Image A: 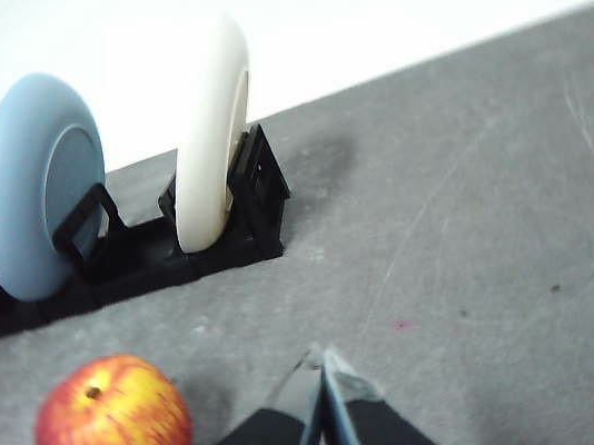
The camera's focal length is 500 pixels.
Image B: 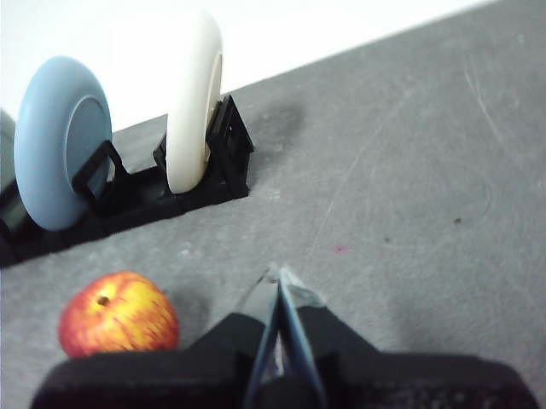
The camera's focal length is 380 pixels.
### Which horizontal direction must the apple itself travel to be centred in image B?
right

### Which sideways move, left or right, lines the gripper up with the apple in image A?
left

